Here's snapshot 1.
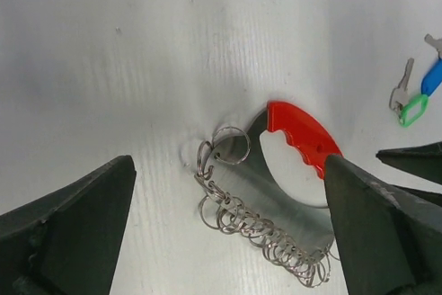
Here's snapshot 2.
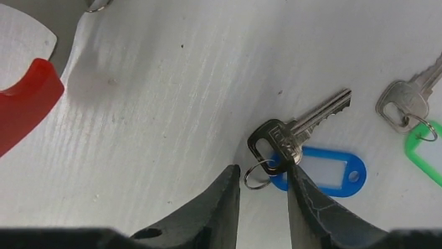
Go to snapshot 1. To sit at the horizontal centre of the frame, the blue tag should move left.
